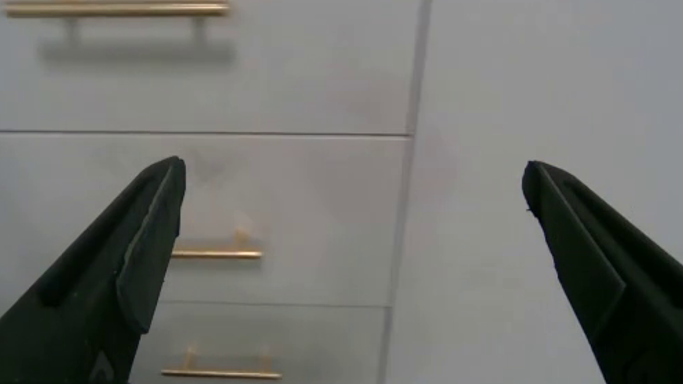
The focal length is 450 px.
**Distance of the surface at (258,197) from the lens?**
Close to 42.2 centimetres.

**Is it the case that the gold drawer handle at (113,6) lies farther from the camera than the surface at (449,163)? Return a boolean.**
false

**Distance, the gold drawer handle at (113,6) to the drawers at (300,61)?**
About 13.1 centimetres apart.

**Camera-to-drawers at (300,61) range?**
Its depth is about 32.9 centimetres.

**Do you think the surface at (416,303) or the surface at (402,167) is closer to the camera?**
Looks like the surface at (402,167).

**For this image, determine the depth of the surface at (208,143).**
Estimated at 37.8 centimetres.

